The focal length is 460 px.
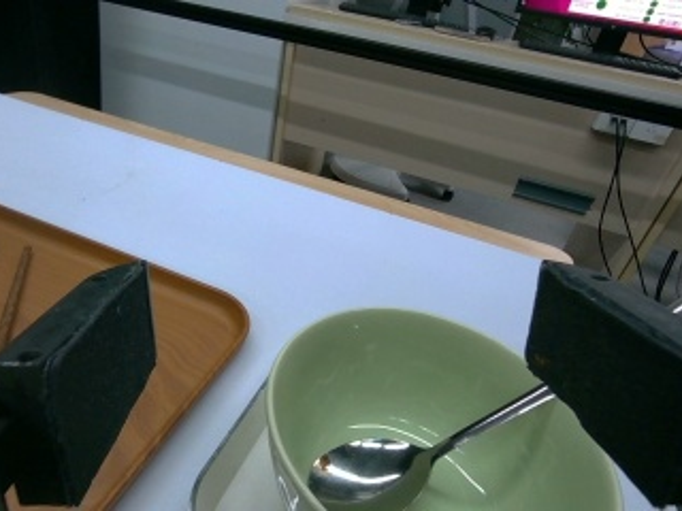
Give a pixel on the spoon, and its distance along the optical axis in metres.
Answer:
(374, 471), 0.182 metres

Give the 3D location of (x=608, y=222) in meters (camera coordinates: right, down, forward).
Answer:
(0.756, -0.094, 1.378)

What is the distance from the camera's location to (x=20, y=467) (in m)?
0.061

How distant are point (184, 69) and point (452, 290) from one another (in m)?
1.489

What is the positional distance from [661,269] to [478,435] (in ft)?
5.313

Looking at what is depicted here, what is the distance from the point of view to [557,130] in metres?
1.316

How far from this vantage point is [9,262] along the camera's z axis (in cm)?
28.3

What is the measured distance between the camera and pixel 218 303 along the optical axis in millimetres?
287

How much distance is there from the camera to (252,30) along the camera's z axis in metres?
1.151

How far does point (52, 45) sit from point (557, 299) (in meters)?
1.634

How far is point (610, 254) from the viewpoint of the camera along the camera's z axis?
4.695ft

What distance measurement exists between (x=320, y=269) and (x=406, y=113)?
3.850 feet

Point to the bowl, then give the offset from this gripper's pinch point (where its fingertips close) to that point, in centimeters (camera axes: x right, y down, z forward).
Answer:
(384, 363), offset (2.1, 4.2, 10.6)

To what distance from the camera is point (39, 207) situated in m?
0.355

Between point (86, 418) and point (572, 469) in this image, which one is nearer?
point (86, 418)

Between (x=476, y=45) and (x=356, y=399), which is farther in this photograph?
(x=476, y=45)

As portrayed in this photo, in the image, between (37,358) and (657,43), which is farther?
(657,43)

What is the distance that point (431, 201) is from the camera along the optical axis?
7.154 ft

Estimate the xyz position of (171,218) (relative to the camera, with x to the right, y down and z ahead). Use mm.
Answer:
(-145, -32, 383)
